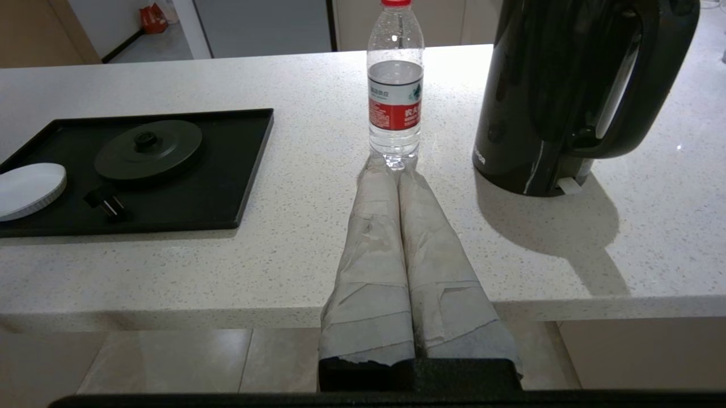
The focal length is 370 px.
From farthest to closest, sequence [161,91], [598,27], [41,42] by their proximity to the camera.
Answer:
[41,42] > [161,91] > [598,27]

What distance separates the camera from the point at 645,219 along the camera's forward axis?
38.3 cm

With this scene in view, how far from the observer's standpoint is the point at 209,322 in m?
0.343

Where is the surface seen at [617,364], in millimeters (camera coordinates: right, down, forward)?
(619, 388, 874)

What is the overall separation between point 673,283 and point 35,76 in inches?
41.18

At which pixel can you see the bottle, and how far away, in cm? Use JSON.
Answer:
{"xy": [396, 96], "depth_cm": 38.8}

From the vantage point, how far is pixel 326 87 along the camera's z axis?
62.2cm

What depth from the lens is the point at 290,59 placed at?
714mm

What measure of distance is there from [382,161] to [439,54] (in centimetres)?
36.1

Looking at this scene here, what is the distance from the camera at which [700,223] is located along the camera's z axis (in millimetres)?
376

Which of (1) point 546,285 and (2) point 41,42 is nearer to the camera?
(1) point 546,285

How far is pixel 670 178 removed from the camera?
424mm

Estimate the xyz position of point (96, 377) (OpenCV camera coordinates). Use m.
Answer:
(-0.876, 0.561, 1.174)

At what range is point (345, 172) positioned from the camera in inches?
18.06

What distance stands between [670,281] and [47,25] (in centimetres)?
330.0

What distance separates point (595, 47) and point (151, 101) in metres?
0.637

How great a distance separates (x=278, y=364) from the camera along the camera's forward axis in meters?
1.164

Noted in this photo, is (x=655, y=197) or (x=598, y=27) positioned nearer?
(x=598, y=27)
